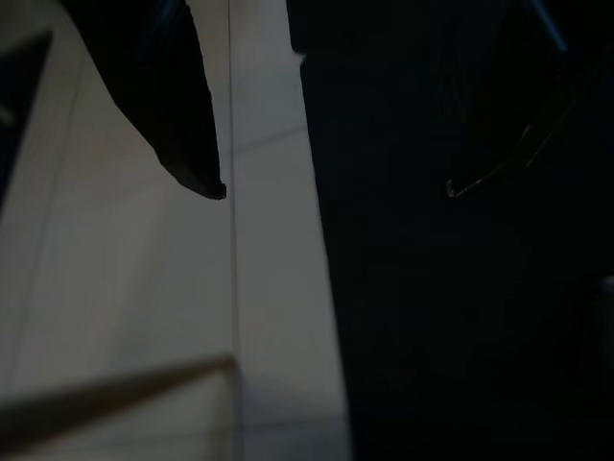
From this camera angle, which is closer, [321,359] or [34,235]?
[321,359]

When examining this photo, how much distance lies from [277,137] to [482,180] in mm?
648

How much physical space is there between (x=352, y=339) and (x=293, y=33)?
2.054 ft

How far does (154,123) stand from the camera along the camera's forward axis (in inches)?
3.07

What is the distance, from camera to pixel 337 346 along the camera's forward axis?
0.524m

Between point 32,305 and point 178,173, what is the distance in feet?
3.057

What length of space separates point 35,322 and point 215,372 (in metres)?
0.486

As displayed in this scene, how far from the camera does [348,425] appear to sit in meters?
0.481

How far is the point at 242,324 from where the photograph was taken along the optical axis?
60.0 centimetres

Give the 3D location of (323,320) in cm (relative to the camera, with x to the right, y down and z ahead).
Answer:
(2.3, 11.9, 54.7)

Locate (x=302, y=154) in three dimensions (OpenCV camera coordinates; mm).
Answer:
(-9, -147, 674)

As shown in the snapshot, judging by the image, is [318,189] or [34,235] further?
[34,235]

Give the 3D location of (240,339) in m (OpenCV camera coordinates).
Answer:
(-0.105, 0.159, 0.591)

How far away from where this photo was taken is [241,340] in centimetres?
58.9

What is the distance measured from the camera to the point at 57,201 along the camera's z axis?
881 mm

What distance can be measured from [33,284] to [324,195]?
69.1 centimetres

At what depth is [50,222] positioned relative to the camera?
86.8 centimetres

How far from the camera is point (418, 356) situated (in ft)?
1.568

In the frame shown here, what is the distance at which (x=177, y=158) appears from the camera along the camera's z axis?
89 mm

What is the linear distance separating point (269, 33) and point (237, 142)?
0.879 ft
